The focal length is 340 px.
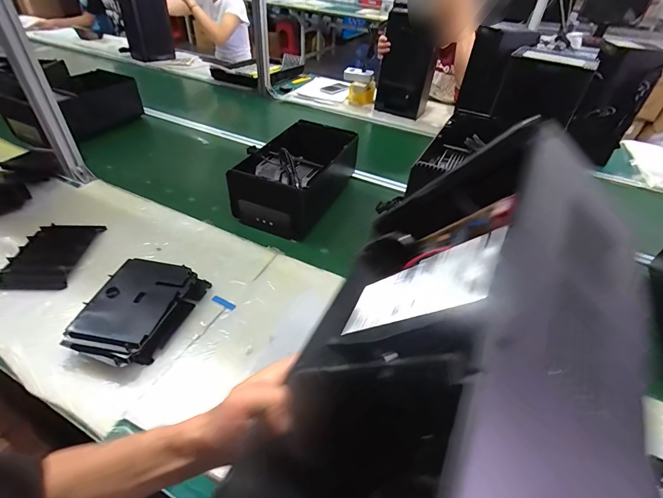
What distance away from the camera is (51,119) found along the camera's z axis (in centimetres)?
89.0

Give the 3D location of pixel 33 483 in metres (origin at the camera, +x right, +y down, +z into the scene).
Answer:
(-0.264, 0.208, 0.303)

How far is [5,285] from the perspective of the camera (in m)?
0.661

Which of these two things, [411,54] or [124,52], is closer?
[411,54]

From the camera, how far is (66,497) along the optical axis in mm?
304

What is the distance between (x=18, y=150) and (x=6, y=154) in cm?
5.0

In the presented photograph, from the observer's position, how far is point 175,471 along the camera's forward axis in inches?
11.20

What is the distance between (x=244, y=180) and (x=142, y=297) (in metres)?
0.332

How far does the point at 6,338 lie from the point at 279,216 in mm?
525

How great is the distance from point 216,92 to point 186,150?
604 millimetres

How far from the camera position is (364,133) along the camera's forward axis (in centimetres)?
157.5

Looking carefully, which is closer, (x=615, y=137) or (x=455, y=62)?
(x=615, y=137)

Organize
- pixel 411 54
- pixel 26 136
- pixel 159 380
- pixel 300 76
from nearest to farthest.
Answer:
pixel 159 380 < pixel 26 136 < pixel 411 54 < pixel 300 76

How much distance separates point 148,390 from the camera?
535 mm

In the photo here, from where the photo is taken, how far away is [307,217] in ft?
2.596

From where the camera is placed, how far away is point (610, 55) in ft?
3.417

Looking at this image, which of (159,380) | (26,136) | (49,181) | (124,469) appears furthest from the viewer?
(26,136)

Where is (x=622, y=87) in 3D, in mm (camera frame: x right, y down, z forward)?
(872, -484, 1027)

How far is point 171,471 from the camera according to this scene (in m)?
0.284

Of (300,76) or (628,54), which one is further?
(300,76)

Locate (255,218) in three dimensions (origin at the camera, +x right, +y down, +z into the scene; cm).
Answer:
(-18.0, -7.1, 80.5)

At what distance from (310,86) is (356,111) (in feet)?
1.012

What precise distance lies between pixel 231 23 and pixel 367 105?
1170mm
